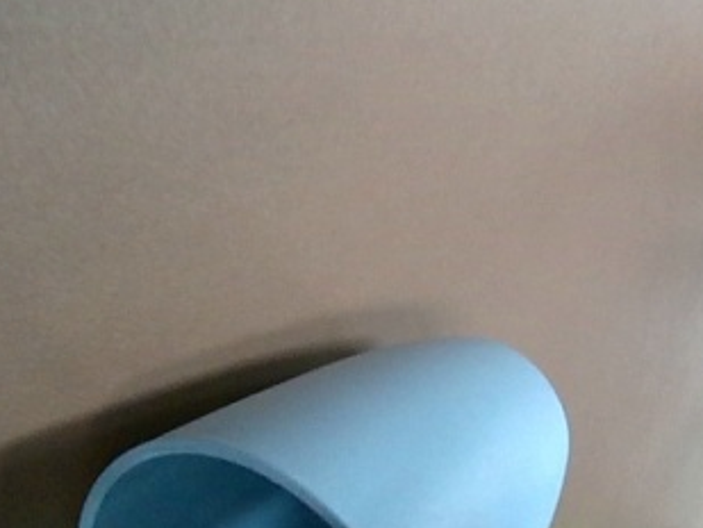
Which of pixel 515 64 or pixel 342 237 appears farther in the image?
pixel 515 64

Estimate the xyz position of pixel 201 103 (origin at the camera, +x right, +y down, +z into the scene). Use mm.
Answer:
(-28, -30, 178)

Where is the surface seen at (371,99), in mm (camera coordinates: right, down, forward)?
(6, -39, 220)

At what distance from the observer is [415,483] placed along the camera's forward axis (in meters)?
0.151

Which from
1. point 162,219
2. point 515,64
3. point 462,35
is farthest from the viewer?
point 515,64

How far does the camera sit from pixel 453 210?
261 millimetres

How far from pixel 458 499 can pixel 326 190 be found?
8.5 centimetres

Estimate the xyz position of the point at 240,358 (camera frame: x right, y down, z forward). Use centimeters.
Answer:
(-2.4, 2.1, 20.0)

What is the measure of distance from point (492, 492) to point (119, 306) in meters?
0.079

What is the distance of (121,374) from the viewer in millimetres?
175

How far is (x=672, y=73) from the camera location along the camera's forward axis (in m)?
0.393

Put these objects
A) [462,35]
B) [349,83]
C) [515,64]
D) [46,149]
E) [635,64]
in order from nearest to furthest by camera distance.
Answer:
[46,149]
[349,83]
[462,35]
[515,64]
[635,64]

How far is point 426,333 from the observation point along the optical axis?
263mm

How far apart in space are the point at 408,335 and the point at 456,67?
2.99 inches

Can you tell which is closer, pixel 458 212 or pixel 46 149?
pixel 46 149

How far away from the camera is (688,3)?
1.282 feet

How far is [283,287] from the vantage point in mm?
208

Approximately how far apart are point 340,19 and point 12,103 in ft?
0.267

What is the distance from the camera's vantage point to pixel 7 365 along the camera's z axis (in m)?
0.155

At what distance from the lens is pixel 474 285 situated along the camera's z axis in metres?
0.281

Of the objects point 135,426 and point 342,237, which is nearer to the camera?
point 135,426

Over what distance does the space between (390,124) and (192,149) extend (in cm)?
6.5
